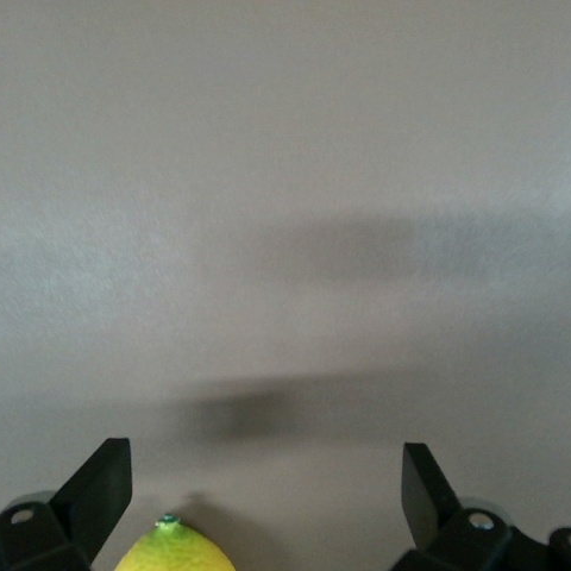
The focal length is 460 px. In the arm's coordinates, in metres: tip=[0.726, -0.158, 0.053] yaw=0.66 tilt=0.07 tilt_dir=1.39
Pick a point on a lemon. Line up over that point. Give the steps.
Lemon: at (171, 546)
Spot straight below the gripper: (268, 416)
Error right in the picture ≈ -0.041 m
Error up in the picture ≈ -0.045 m
Picture right, in the arm's axes = (cos(yaw), sin(yaw)) = (cos(0.66), sin(0.66)) = (0.790, 0.613)
Picture up, in the arm's axes = (-sin(yaw), cos(yaw)) = (-0.613, 0.790)
Move = error right * picture right + error up * picture up = -0.041 * (0.790, 0.613) + (-0.045) * (-0.613, 0.790) = (-0.005, -0.061) m
Target = tip + move = (0.726, -0.158) + (-0.005, -0.061) = (0.721, -0.219) m
Length of the move = sqrt((-0.005)^2 + (-0.061)^2) = 0.061 m
Lined up to begin with (within 0.02 m)? 0.061 >= 0.02, so no
